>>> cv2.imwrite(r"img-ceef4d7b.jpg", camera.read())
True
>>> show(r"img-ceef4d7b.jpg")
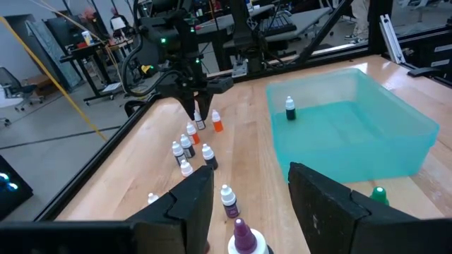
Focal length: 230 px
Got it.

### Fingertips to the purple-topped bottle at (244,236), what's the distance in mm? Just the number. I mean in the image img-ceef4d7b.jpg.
61

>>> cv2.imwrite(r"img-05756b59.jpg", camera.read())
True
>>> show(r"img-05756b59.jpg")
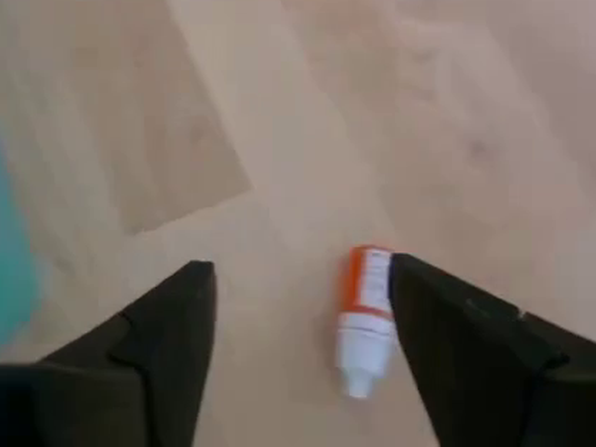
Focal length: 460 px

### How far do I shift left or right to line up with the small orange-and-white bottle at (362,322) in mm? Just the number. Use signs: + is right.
24

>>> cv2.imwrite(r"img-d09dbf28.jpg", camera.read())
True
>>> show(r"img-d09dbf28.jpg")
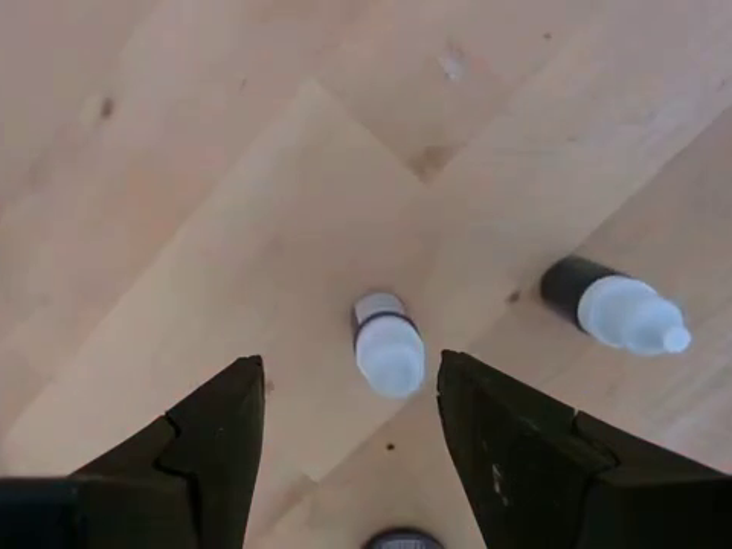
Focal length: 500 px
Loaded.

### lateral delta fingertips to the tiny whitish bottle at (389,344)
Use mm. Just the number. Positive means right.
12

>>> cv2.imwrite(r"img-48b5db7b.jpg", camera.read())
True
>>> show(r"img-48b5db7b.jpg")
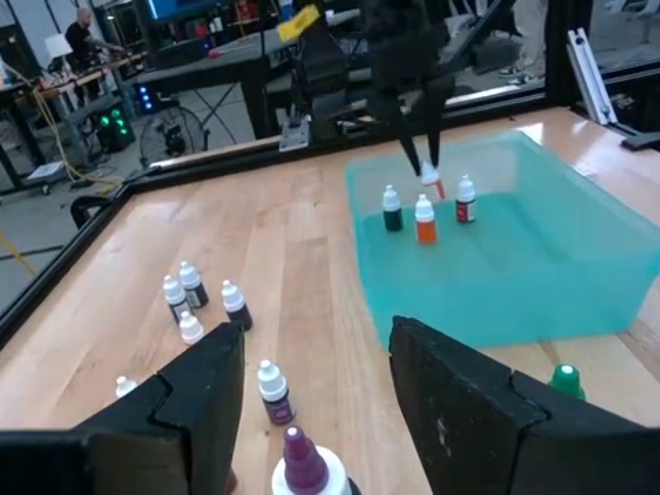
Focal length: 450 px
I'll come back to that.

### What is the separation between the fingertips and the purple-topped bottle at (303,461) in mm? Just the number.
61

